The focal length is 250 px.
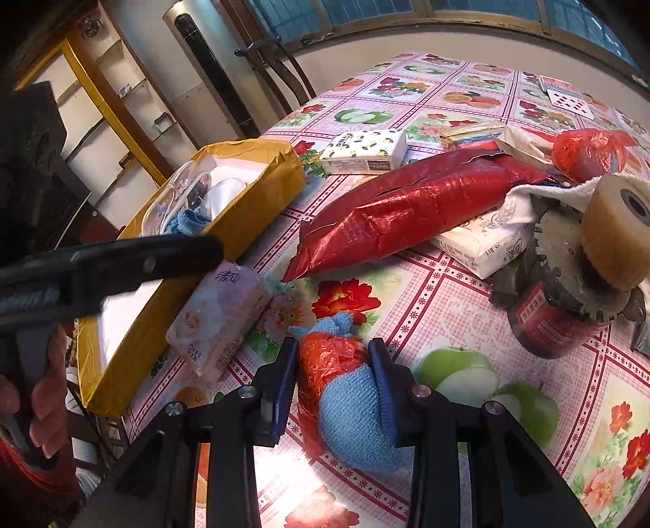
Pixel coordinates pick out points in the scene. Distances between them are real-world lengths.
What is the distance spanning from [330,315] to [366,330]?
2.5 centimetres

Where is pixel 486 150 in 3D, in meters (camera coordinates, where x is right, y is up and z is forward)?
(0.097, 0.081, 0.120)

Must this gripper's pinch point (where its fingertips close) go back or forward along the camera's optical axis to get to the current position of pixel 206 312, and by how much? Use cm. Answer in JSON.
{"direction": "forward", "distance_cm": 1.9}

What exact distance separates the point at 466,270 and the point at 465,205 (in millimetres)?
41

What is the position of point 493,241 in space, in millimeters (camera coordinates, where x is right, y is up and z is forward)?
(77, 18, 100)

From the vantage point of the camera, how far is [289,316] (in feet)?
0.524

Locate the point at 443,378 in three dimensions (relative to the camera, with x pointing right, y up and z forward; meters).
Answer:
(0.056, -0.049, 0.109)

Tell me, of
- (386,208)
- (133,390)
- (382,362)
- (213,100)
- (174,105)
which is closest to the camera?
(382,362)

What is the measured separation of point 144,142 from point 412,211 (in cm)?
204.6

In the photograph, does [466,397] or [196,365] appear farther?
[196,365]

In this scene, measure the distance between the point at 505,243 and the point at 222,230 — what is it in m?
0.182

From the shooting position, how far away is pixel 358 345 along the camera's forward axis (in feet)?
0.353

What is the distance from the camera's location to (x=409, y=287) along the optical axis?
5.60 inches

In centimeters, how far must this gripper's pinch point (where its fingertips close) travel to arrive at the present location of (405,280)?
5.9

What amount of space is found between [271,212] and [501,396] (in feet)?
0.686

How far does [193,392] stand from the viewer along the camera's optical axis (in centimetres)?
14.6

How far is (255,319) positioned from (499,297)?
0.145 m

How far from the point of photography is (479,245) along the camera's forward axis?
4.02 inches

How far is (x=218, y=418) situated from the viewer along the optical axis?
0.062 m

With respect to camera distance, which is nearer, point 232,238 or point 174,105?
point 232,238

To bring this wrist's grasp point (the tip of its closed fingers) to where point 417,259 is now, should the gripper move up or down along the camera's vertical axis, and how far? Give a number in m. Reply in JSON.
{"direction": "up", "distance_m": 0.049}

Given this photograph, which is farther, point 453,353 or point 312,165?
point 312,165

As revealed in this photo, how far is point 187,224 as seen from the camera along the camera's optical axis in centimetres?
18.8

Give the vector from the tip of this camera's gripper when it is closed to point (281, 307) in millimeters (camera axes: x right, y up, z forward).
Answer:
(-35, 18, 36)

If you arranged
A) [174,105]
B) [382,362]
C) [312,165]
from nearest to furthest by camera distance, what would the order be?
1. [382,362]
2. [312,165]
3. [174,105]

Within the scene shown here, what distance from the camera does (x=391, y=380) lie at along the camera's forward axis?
8.6 cm

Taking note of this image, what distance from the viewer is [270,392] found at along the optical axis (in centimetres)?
7.9
